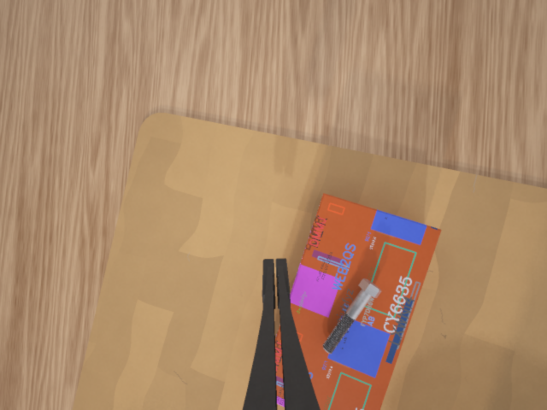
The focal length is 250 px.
1. Out of the bolt at pixel (351,313) and point (344,41), which one is the farther away?
[1] point (344,41)
[2] the bolt at pixel (351,313)
[1]
2. Please report the distance between the lens and the box at pixel (334,285).
[1] 137 mm
[2] 226 mm
[1]
3. hey which is further back, point (127,322) or point (449,87)
[1] point (127,322)
[2] point (449,87)
[1]
4. What depth does the camera see point (152,260) at?
[1] 180 mm
[2] 298 mm
[1]
5. What's the as-the-crow-flies distance from point (381,78) to the box at pixel (334,285)?
[1] 130 mm
[2] 191 mm
[1]
6. What distance is there between the bolt at pixel (351,313) and point (152,260)?
[1] 76 mm
[2] 136 mm
[3] 42 mm
[4] 245 mm
[2]
7. how far away is point (308,118) from the camera in this shot
[1] 167 mm
[2] 315 mm
[3] 1121 mm
[4] 594 mm
[1]
8. From this vantage point, how far off is point (356,190)?
[1] 524 mm
[2] 159 mm
[3] 288 mm
[2]
